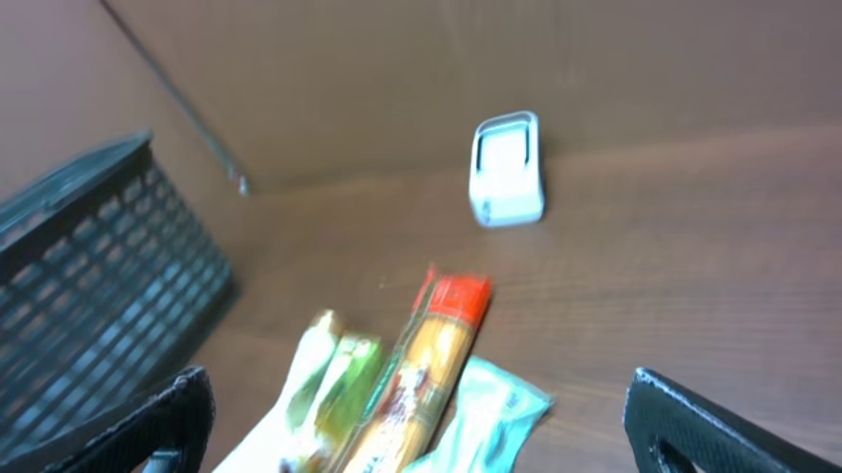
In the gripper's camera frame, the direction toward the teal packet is down.
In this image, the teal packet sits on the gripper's right.
